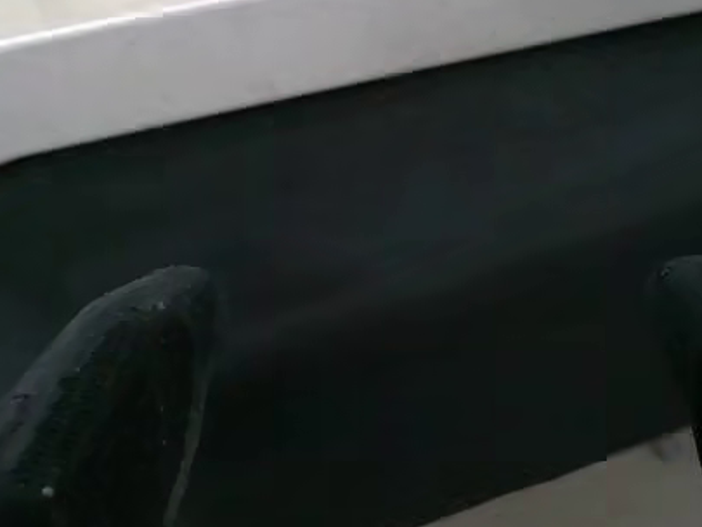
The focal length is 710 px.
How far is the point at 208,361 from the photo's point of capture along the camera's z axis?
9.4cm

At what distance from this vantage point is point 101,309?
8.2 centimetres

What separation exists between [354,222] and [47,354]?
11.2 cm

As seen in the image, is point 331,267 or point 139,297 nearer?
point 139,297

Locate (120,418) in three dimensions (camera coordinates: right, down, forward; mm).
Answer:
(-23, 15, 72)

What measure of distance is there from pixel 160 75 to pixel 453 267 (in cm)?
8.9

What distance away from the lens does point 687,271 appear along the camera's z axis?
0.09 m

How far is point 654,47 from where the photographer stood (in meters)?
0.22

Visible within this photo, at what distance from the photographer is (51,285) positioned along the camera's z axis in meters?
0.17

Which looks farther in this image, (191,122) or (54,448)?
(191,122)

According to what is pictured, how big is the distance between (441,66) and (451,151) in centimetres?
3.6

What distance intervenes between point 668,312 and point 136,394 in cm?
6.9

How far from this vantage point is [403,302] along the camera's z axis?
0.17m

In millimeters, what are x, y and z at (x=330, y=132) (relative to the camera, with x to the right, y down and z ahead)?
(-6, -37, 200)

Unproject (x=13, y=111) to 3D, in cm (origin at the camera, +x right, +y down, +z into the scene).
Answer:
(-8.2, -3.7, 17.4)

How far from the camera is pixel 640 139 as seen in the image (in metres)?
0.19

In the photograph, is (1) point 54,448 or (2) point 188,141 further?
(2) point 188,141

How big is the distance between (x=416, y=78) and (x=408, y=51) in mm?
15

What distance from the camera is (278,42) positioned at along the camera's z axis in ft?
0.61

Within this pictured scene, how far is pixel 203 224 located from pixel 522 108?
3.81 inches

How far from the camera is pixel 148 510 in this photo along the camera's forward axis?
7.8cm
